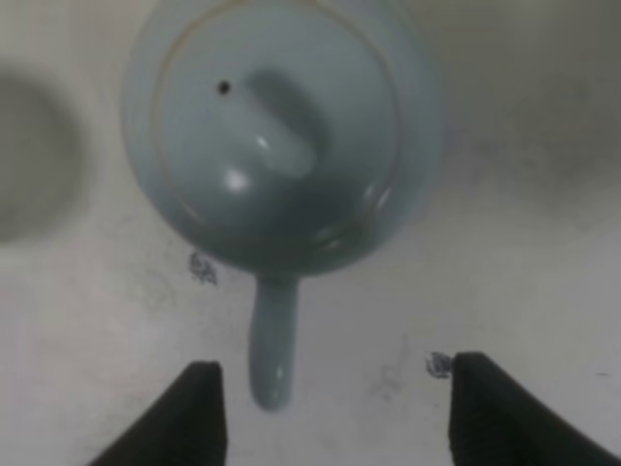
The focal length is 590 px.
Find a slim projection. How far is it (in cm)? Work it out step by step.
Location: (272, 341)
Endpoints: (248, 341), (294, 344)
Size in the image = √((294 - 248)² + (344 - 341)²) = 46 px
True size ≈ 1.6 cm
Distance from the camera = focal length × true size / size in the image = 590 × 1.6 / 46 = 20.5 cm
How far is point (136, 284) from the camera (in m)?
0.20
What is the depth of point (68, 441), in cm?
21.3
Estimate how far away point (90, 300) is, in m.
0.20
